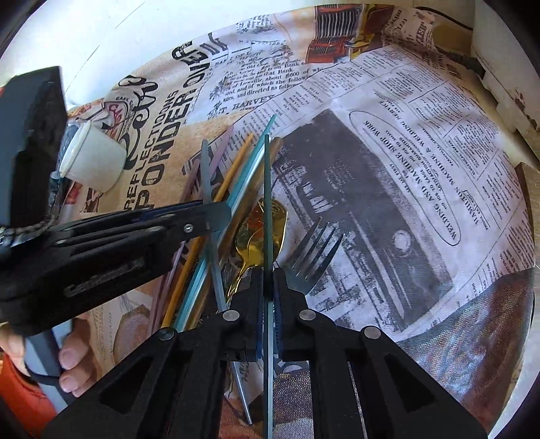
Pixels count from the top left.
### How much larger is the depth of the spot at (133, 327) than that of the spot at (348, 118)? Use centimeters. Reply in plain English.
Roughly 2.3 cm.

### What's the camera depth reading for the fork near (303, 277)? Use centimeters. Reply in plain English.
Its depth is about 13.0 cm.

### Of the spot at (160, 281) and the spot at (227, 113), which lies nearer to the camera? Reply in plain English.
That's the spot at (160, 281).

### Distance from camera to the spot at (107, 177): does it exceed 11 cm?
yes

